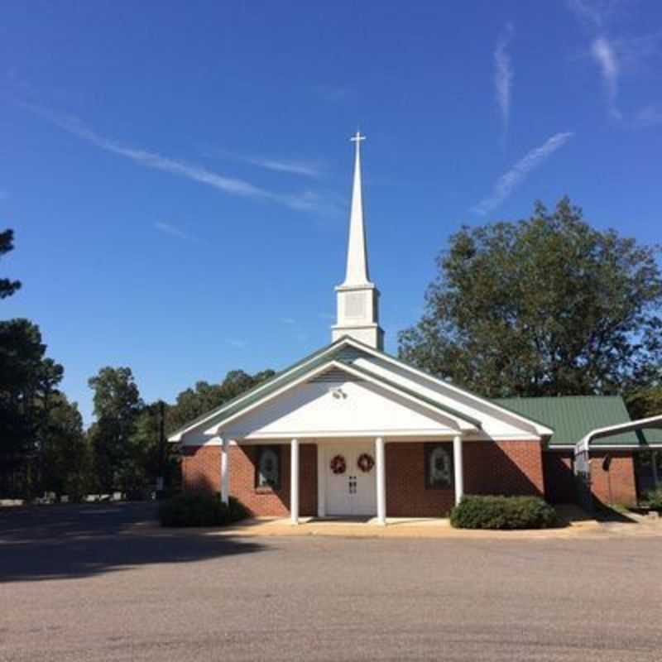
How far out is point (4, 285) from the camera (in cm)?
3434

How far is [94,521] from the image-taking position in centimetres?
2655

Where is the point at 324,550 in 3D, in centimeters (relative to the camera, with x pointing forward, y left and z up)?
(1622, 12, -437)

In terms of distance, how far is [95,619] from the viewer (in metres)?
8.67

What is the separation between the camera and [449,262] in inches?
1908

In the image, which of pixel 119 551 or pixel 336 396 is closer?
pixel 119 551

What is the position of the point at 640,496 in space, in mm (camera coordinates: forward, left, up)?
(32531, -12368, -6589)

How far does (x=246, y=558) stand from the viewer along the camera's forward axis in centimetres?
1468

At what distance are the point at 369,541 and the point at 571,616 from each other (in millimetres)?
10035

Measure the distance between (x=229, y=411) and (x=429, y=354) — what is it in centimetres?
2418

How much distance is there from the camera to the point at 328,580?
11586 millimetres

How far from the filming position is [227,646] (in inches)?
288

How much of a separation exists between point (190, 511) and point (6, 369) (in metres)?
16.2

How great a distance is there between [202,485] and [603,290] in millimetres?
28167

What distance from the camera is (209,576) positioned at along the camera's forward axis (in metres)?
12.2

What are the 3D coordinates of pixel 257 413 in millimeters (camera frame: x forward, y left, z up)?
(24234, 2177, -2448)

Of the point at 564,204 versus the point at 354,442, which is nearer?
the point at 354,442

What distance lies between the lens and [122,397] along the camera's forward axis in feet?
211

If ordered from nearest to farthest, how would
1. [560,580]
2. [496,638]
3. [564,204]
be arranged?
[496,638] < [560,580] < [564,204]

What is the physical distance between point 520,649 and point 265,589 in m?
4.38

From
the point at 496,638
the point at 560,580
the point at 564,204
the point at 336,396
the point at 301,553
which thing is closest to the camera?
the point at 496,638

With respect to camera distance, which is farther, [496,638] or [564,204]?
[564,204]

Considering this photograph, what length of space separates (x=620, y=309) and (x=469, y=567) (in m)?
35.2
